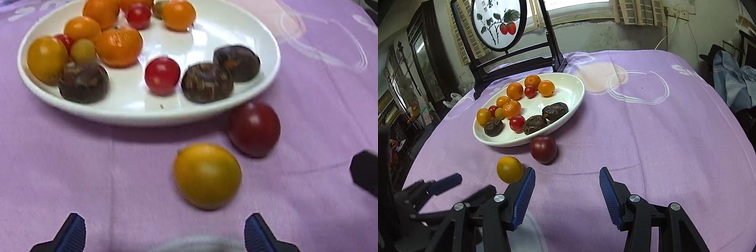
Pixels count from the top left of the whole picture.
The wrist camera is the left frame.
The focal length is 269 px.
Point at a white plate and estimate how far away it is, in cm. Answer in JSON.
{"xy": [212, 24], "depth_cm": 30.0}
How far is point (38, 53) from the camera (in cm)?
19.6
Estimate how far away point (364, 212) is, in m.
0.164
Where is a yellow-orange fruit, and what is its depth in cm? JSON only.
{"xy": [206, 175], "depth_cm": 14.7}
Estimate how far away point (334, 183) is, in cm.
18.0
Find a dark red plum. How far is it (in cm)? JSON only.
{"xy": [254, 129], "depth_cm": 17.3}
